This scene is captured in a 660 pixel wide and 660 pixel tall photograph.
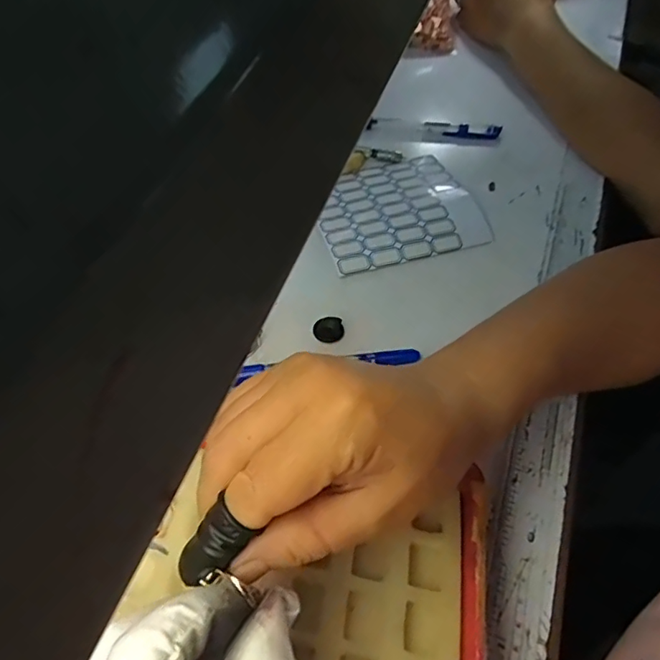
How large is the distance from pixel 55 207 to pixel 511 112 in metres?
0.42

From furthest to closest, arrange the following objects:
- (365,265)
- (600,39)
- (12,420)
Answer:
(600,39) → (12,420) → (365,265)

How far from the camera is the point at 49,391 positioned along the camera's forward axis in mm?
467

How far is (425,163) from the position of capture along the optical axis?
42.7 cm

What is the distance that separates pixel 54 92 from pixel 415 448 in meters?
0.42

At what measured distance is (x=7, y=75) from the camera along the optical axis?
0.41 m

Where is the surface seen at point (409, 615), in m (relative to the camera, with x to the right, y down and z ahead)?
(0.035, 0.125, 0.226)

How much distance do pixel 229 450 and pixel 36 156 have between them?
389 millimetres

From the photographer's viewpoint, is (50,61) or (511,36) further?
(511,36)

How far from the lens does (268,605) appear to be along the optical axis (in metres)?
0.17

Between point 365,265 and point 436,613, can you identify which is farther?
point 365,265

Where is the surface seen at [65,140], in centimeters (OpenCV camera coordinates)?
(-22.4, -16.0, 43.9)

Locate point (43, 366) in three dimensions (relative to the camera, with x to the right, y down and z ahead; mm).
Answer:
(-259, 33, 470)

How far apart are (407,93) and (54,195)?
389mm

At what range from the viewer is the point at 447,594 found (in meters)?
0.23

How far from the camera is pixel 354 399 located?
0.17m

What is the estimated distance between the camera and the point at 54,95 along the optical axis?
42.2 cm

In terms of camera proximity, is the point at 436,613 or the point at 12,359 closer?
the point at 436,613

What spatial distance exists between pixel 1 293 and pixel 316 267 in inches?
11.83

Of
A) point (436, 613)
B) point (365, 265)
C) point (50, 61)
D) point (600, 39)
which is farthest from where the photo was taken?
point (600, 39)

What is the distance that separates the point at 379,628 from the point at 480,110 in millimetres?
493

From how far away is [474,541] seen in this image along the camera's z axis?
226 mm

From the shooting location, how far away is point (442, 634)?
0.22 meters
